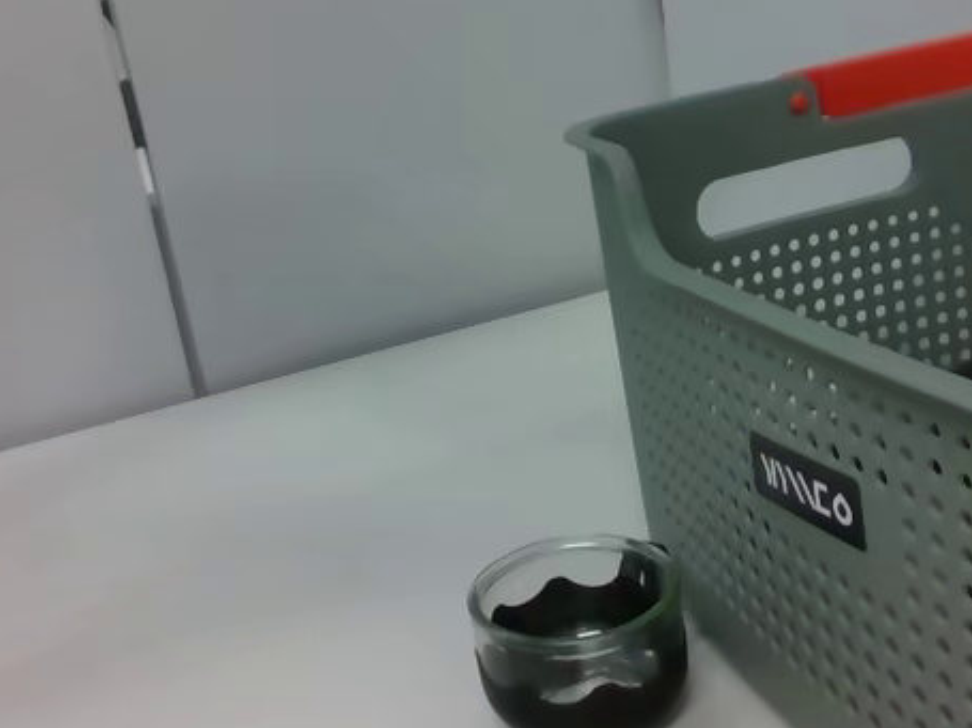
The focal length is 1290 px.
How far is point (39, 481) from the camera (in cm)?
77.2
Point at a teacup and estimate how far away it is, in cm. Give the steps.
Location: (579, 643)
Endpoints: (475, 655), (687, 636)
Size in the image = √((687 - 475)² + (655 - 636)²) = 213 px
Actual size ≈ 7.7 cm
Depth = focal length · actual size / size in the image = 1290 · 7.7 / 213 = 46.6 cm
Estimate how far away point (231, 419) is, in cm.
82.3
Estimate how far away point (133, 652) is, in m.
0.573
